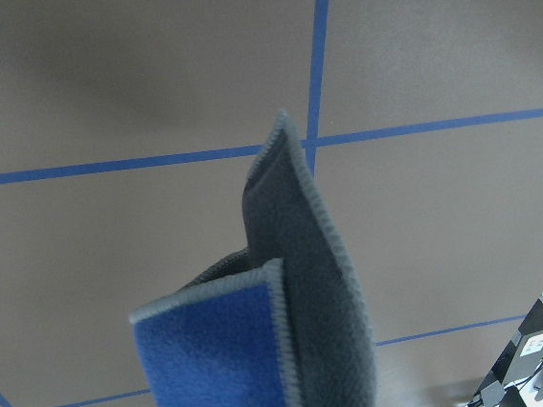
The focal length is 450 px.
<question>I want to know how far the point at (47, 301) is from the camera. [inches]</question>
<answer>Close to 18.4 inches.</answer>
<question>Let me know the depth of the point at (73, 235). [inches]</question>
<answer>Around 16.4 inches.</answer>
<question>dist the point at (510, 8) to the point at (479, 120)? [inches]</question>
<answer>Looks like 4.2 inches.</answer>
